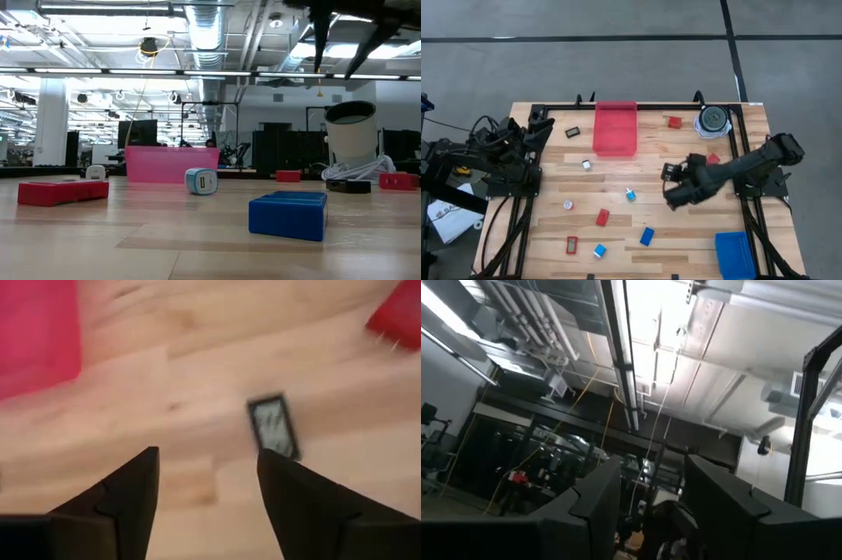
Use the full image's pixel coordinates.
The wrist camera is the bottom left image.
to point at the red block at [417, 317] how must the gripper move in left right and up down
Answer: 0.183 m to the right and 0.048 m up.
How much more must the gripper move forward for its fingers to be level with the black rectangle at [273, 425]?
Answer: Still 0.137 m.
how much do we shift the wrist sideways to center the fingers on the black rectangle at [273, 425]
Answer: Best guess: 0.072 m to the right.
Estimate depth: the red block at [417, 317].
Answer: The red block at [417, 317] sits about 0.230 m away.
